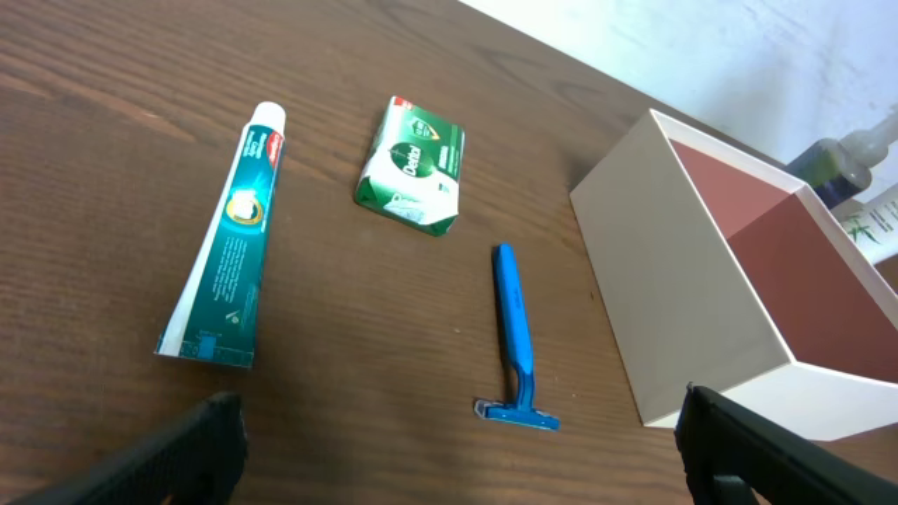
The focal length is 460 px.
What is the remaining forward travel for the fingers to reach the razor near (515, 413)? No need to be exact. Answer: Looks like 0.09 m.
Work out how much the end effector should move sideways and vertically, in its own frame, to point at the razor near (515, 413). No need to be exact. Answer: Move the gripper 0.03 m to the right and 0.09 m down.
